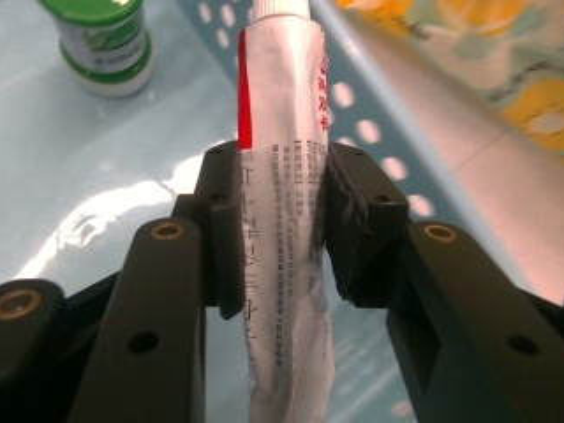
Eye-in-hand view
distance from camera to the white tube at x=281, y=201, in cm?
8.6
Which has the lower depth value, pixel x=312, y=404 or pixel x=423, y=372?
pixel x=423, y=372
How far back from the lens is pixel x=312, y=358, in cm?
10.0
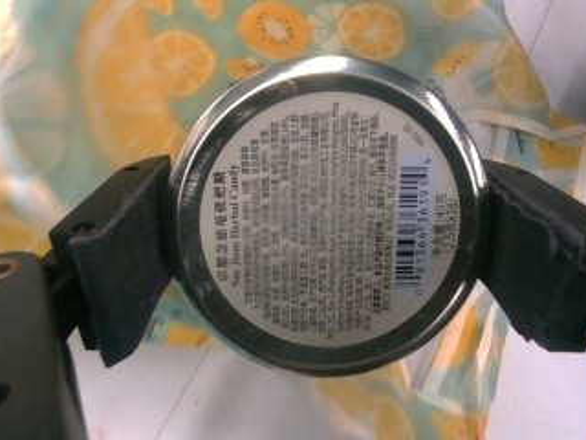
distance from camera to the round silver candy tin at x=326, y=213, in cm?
7.5
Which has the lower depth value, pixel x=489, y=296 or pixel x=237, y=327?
pixel x=237, y=327
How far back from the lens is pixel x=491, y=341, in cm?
21.6
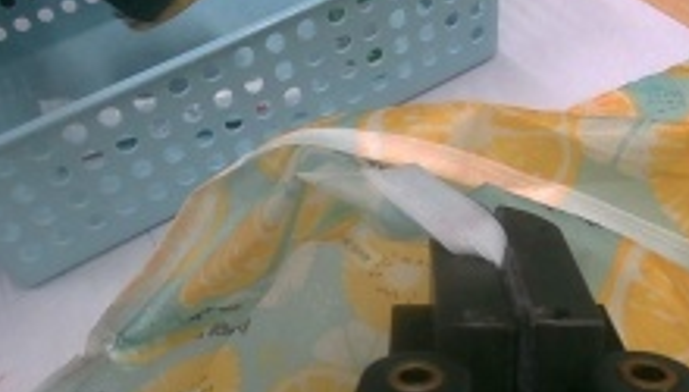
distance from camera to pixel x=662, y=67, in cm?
34.3
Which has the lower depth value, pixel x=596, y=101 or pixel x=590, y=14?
pixel x=596, y=101
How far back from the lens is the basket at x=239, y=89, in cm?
30.4
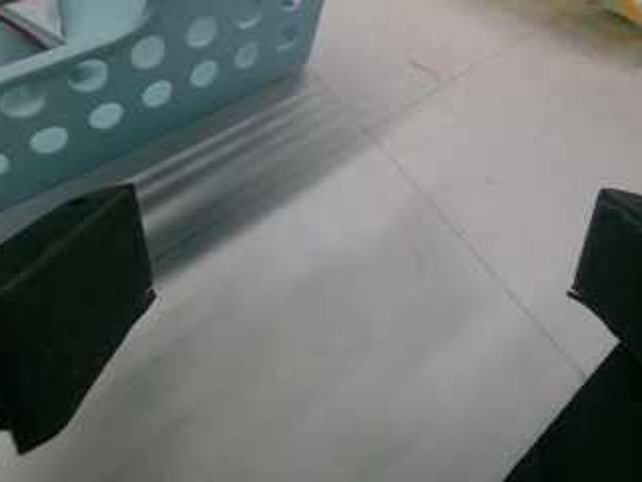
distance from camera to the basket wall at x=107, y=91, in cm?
11.1
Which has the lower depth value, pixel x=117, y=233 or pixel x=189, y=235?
pixel x=117, y=233
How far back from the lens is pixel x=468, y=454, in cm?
11.9
